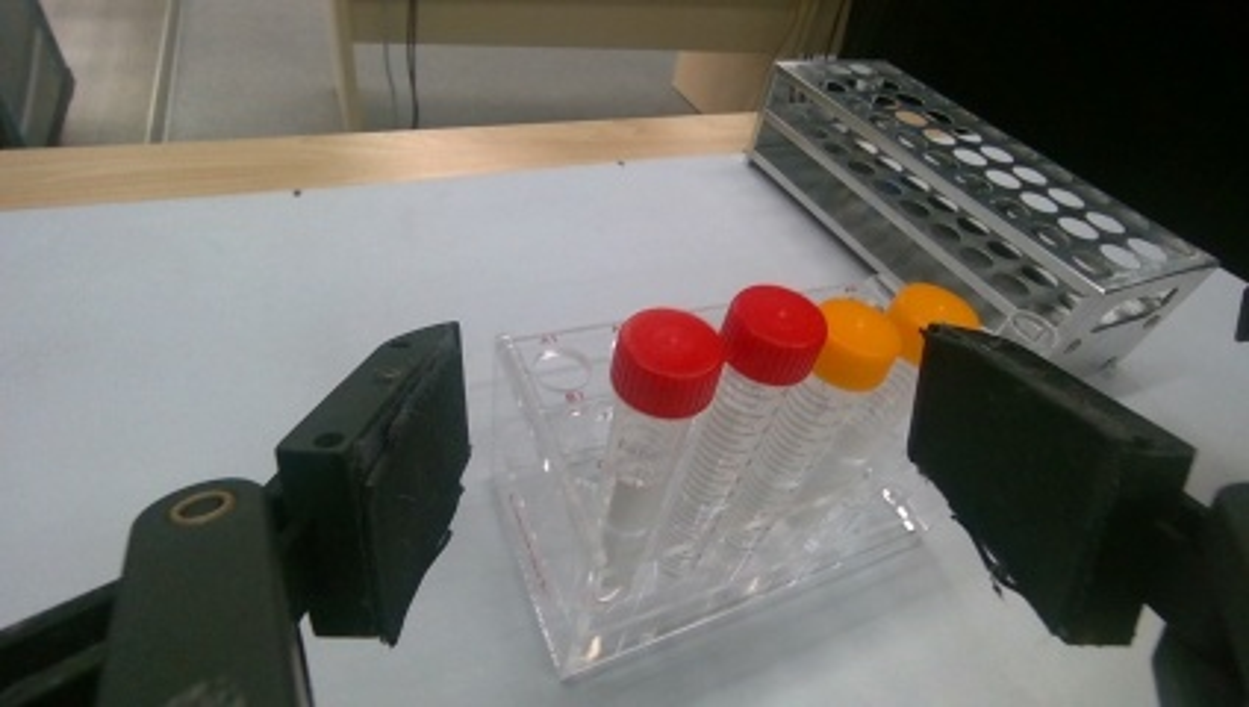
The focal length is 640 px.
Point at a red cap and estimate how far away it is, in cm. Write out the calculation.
Pixel: (670, 352)
Opposite edges: (617, 349), (716, 378)
Size in pixels = sqrt((716 - 617)^2 + (378 - 349)^2) = 103 px
True size: about 1.9 cm
Distance from the camera = focal length * true size / size in pixels = 640 * 1.9 / 103 = 11.8 cm
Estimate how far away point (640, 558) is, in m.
0.15
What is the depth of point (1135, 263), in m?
0.29
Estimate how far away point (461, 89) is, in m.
2.08
